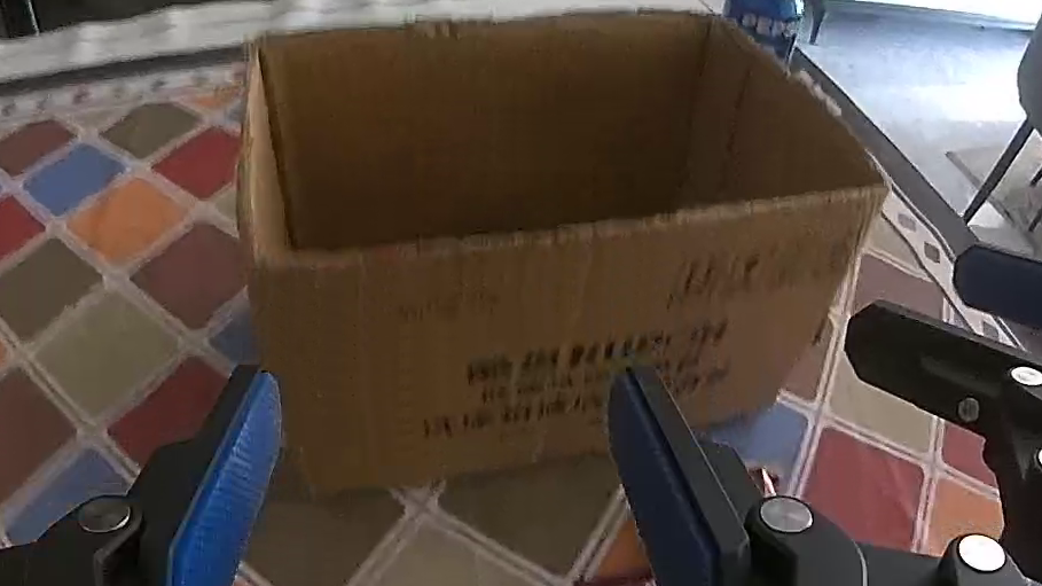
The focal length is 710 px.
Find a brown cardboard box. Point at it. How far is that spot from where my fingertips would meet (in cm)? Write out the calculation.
Where the fingertips would meet: pixel (442, 383), depth ≈ 13.1 cm
Brown cardboard box: pixel (480, 219), depth ≈ 38.9 cm
Forward = object depth − fingertip depth = 38.9 − 13.1 = 25.8 cm
Right of the fingertips ≈ 2.1 cm
Down from the fingertips ≈ -2.4 cm
Total distance = √(forward² + right² + down²) = √(25.8² + 2.1² + (-2.4)²) = 26.0 cm
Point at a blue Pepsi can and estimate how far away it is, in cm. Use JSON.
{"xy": [767, 7], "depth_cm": 47.3}
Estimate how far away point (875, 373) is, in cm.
12.9
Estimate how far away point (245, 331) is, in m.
0.367
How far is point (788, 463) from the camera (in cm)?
30.3
